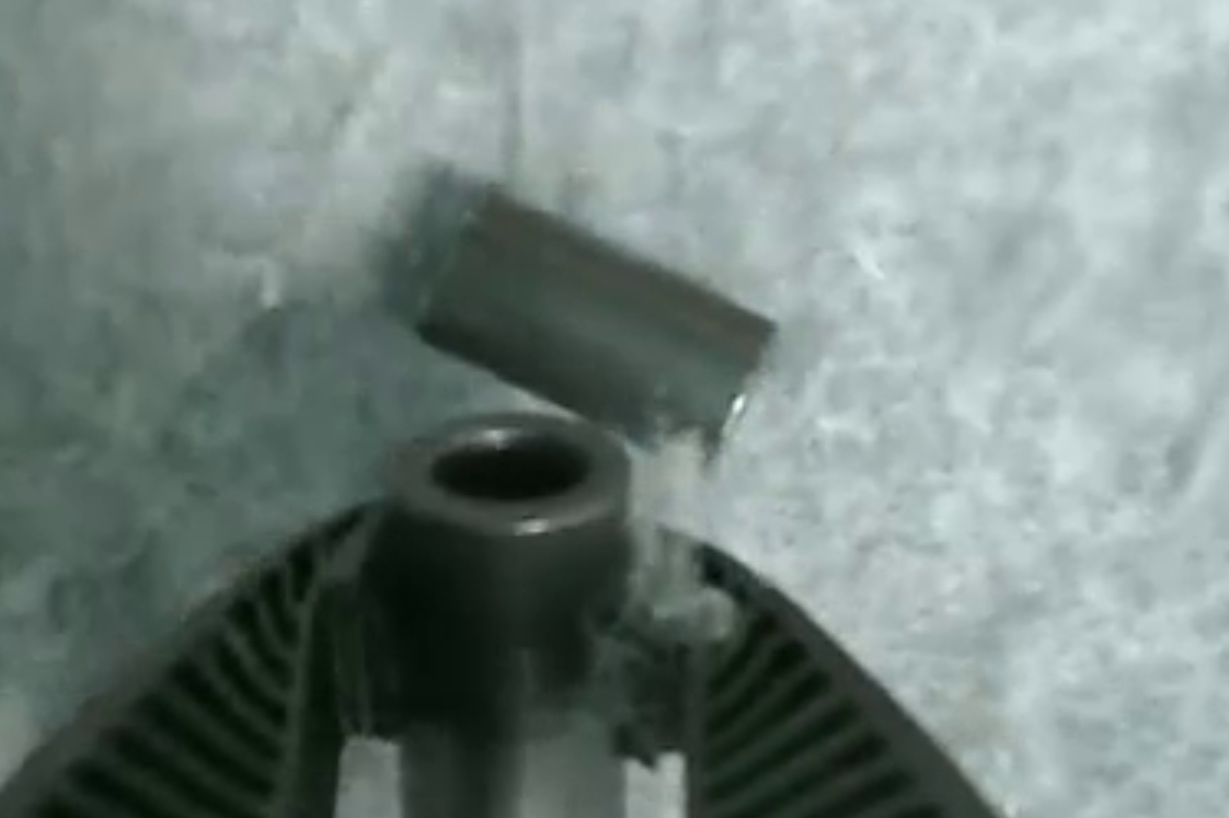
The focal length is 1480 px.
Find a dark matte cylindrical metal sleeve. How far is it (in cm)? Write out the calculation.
Position in the image: (537, 303)
Edges: (444, 259), (745, 398)
Size in pixels = √((745 - 444)² + (398 - 259)²) = 332 px
Actual size ≈ 3.3 cm
Distance = focal length × actual size / size in pixels = 1480 × 3.3 / 332 = 14.7 cm
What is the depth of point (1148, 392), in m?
0.155
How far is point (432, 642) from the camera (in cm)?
10.6
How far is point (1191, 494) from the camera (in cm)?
15.2
